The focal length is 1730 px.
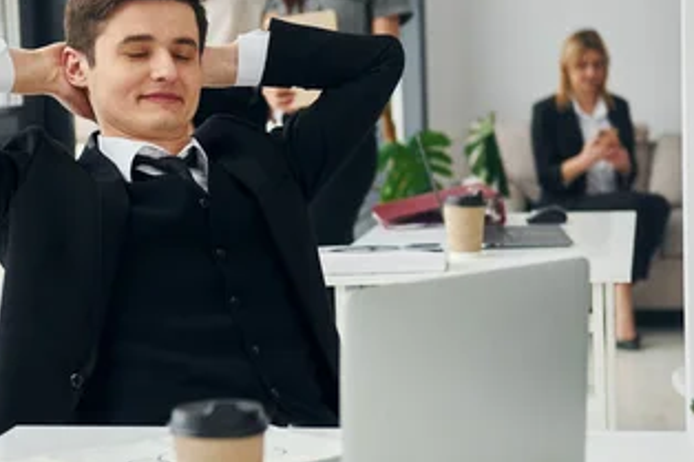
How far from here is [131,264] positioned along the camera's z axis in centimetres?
216

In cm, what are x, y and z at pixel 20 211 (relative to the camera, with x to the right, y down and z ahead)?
(-40, -2, 211)

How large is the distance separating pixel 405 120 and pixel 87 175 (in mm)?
5329

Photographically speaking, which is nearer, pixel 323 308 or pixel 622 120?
pixel 323 308

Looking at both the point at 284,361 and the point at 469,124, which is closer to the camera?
the point at 284,361

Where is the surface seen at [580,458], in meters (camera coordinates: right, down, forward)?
(0.22, 0.21, 1.61)

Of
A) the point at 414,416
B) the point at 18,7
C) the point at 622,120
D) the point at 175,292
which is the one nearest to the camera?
the point at 414,416

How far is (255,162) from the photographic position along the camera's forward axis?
2262 millimetres

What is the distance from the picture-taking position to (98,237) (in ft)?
6.96

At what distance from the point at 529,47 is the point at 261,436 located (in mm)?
7043

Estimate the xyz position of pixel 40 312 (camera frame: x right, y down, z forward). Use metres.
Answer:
(-0.37, 0.10, 2.08)

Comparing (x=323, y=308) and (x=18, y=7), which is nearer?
(x=323, y=308)

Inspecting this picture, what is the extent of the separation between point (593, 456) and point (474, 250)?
179 centimetres

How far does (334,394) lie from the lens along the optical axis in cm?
224

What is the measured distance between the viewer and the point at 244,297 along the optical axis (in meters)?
2.19

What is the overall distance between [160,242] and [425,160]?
253cm

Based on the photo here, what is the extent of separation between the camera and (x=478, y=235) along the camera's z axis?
3.50 metres

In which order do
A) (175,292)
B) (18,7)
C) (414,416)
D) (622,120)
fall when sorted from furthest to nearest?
(622,120), (18,7), (175,292), (414,416)

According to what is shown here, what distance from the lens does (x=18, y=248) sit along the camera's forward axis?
6.86 feet

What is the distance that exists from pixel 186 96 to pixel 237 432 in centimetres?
93

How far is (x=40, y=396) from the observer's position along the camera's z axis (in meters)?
2.06

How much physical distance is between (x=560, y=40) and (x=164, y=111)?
20.5ft

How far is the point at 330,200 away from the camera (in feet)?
14.5
